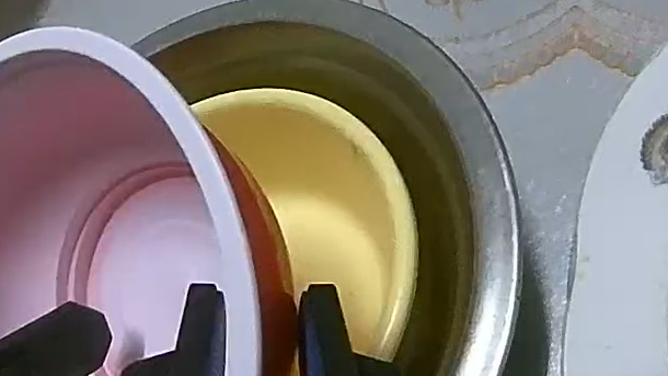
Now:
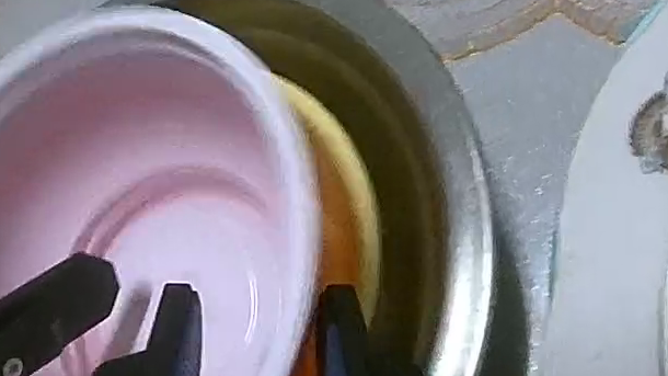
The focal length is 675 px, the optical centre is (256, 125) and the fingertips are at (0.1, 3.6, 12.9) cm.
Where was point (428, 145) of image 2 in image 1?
[460, 162]
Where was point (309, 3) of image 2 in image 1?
[352, 34]
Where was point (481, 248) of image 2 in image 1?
[508, 255]
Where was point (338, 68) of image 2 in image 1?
[380, 94]
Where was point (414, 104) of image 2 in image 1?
[449, 128]
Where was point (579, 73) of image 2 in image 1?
[595, 103]
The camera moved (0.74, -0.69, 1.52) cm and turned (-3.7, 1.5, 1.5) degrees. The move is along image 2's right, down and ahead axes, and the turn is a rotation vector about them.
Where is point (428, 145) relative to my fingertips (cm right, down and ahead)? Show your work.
Match in image 1: (460, 162)
Lens distortion: small
Corrected for the turn = (460, 162) rotated by (3.7, -1.5, -1.5) degrees = (441, 113)
Disparity in y = 113 - 145 = -32 px
Pixels from centre = 113 - 125 = -12 px
Depth = (focal length * move down - pixels from centre * move ahead) / disparity = (675 * (-0.69) - (-12) * 1.52) / (-32) = (-465.75 - (-18.24)) / (-32) = -447.51 / (-32) = 14.0 cm
Right of the camera = (x - centre x) * depth / focal length = (428 - 256) * 14.0 / 675 = 3.6 cm
Down from the camera = (y - centre y) * depth / focal length = (145 - 125) * 14.0 / 675 = 0.4 cm
From the fingertips = (right, down, depth) - fingertips = (3.6, 0.4, 14.0) - (0.1, 3.6, 12.9) = (3.5, -3.2, 1.1) cm
If I closed now, would that point be between the fingertips? no
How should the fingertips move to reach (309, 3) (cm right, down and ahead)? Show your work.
Match in image 1: (352, 34)
Lens distortion: small
Corrected for the turn = (352, 34) rotated by (3.7, -1.5, -1.5) degrees = (332, -13)
Disparity in x = 332 - 309 = 23 px
Pixels from centre = 332 - 256 = 76 px
Depth = (focal length * move right - pixels from centre * move ahead) / disparity = (675 * 0.74 - 76 * 1.52) / 23 = (499.5 - 115.52) / 23 = 383.98 / 23 = 16.7 cm
Right of the camera = (x - centre x) * depth / focal length = (309 - 256) * 16.7 / 675 = 1.3 cm
Down from the camera = (y - centre y) * depth / focal length = (3 - 125) * 16.7 / 675 = -3.0 cm
From the fingertips = (right, down, depth) - fingertips = (1.3, -3.0, 16.7) - (0.1, 3.6, 12.9) = (1.2, -6.6, 3.8) cm
If I closed now, would that point be between the fingertips? no
